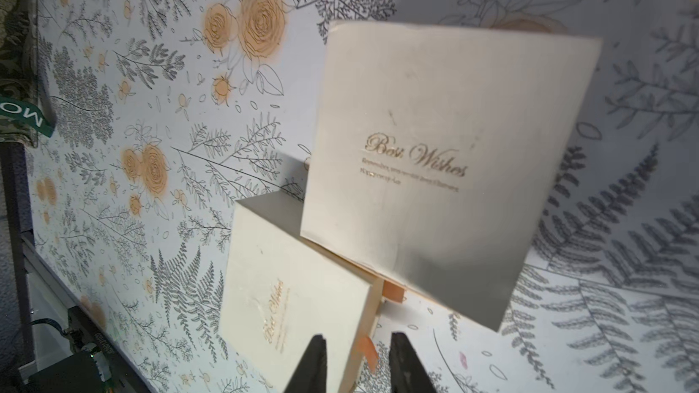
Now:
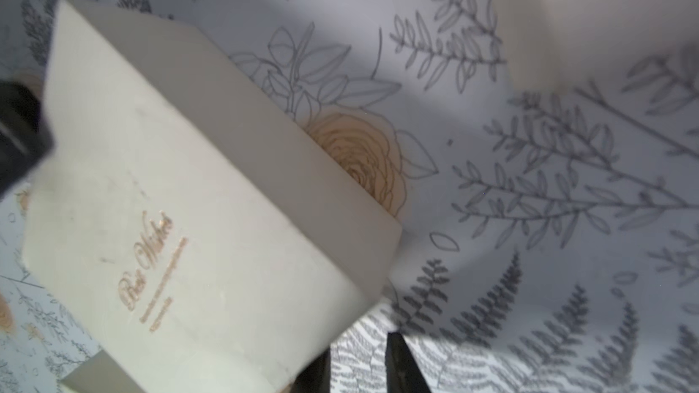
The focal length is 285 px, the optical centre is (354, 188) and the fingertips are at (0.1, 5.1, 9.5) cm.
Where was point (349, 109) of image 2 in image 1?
[532, 16]
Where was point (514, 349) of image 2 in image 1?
[634, 235]
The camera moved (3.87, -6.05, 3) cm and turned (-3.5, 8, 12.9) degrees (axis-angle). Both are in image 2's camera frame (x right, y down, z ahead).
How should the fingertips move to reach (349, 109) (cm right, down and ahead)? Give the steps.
Match in image 1: (532, 16)
Lens distortion: small, but non-square pixels can throw off triangulation
Depth ≈ 8.5 cm
Right of the camera ≈ -0.1 cm
Down from the camera ≈ -2.2 cm
From the fingertips = (right, down, depth) − fingertips = (-0.1, -2.2, 8.5) − (0.1, 5.1, 9.5) = (-0.2, -7.3, -1.0) cm
Between the fingers? no
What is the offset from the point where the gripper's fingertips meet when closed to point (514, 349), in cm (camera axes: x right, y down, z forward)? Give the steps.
Match in image 1: (634, 235)
Lens distortion: small
Without the rotation = (634, 235) rotated by (3.5, -8, -12.9) degrees = (566, 161)
Disparity in y = 161 − 349 = -188 px
Pixels from centre = 161 − 188 = -27 px
Depth = (focal length × move down − pixels from centre × move ahead) / disparity = (285 × (-6.05) − (-27) × 3) / (-188) = (-1724.25 − (-81)) / (-188) = -1643.25 / (-188) = 8.7 cm
Right of the camera ≈ 4.9 cm
Down from the camera ≈ 4.6 cm
From the fingertips = (right, down, depth) − fingertips = (4.9, 4.6, 8.7) − (0.1, 5.1, 9.5) = (4.8, -0.5, -0.8) cm
Between the fingers? maybe
